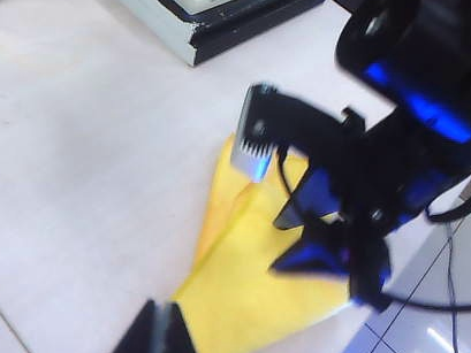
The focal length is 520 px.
Current distance from fingertips to the rag at pixel (238, 296)?
A. 19.1cm B. 36.0cm
Answer:
B.
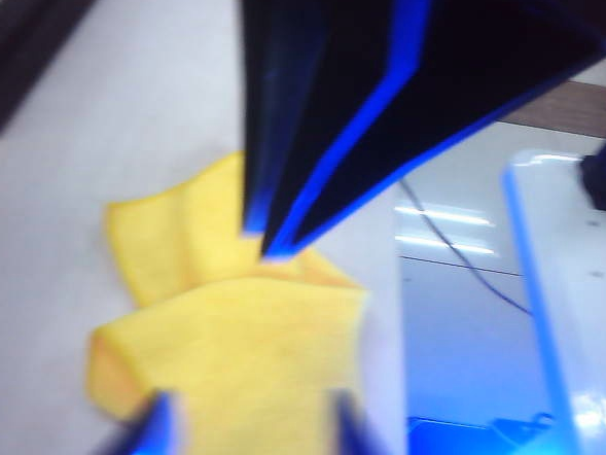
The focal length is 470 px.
Current distance from fingertips to the rag at pixel (238, 352)?
A. 4.9cm B. 2.6cm C. 17.3cm D. 9.2cm
Answer:
C.
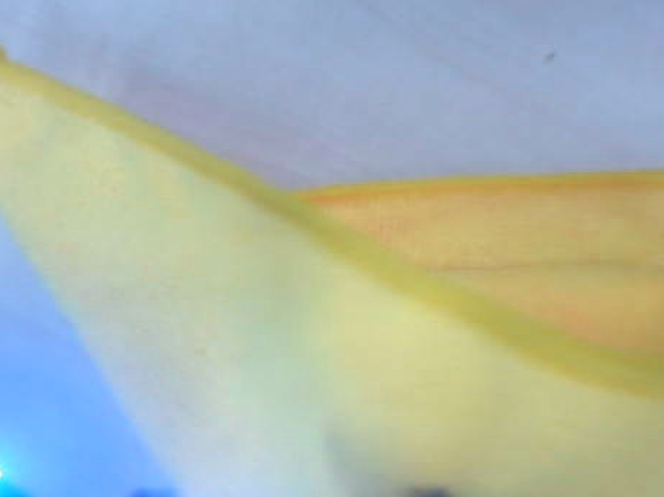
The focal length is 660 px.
Current distance from fingertips to the rag at pixel (360, 373)?
A. 14.6cm B. 25.0cm C. 8.5cm
Answer:
C.
